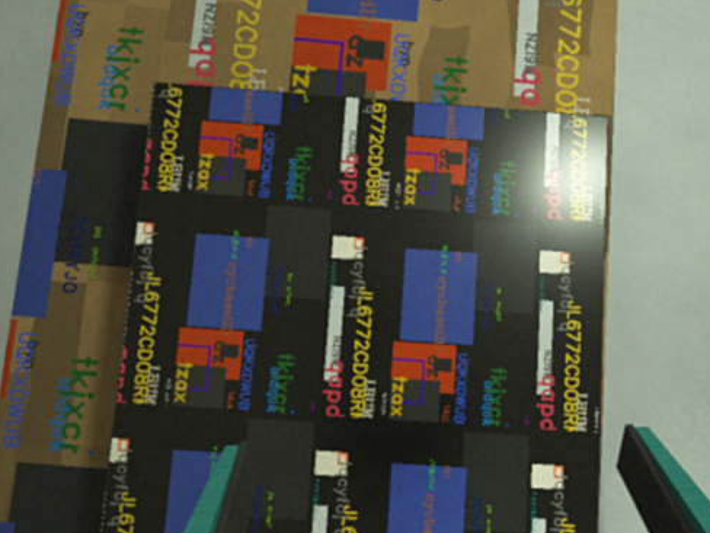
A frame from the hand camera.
the surface at <109, 358> depth (from camera): 29 cm
3D distance between the box at <365, 353> and the surface at <627, 233>: 16 cm
closer to camera (the surface at <300, 74> vs the box at <365, 353>): the box at <365, 353>
closer: the surface at <2, 163> or the surface at <597, 351>: the surface at <597, 351>
distant one of the surface at <448, 171>, the surface at <28, 2>: the surface at <28, 2>
